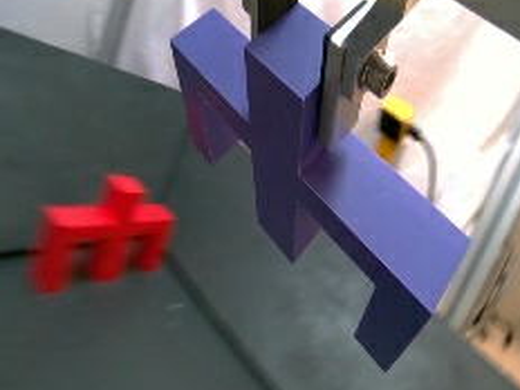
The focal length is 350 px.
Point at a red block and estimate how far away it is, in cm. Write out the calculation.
Pixel: (122, 220)
Endpoints: (38, 242), (172, 214)
Apparent size = sqrt((172 - 38)^2 + (242 - 214)^2) = 137 px
Real size: about 16.2 cm
Depth = focal length * real size / apparent size = 350 * 16.2 / 137 = 41.4 cm
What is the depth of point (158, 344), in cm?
41.2
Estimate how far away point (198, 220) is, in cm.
57.4
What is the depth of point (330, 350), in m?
0.460
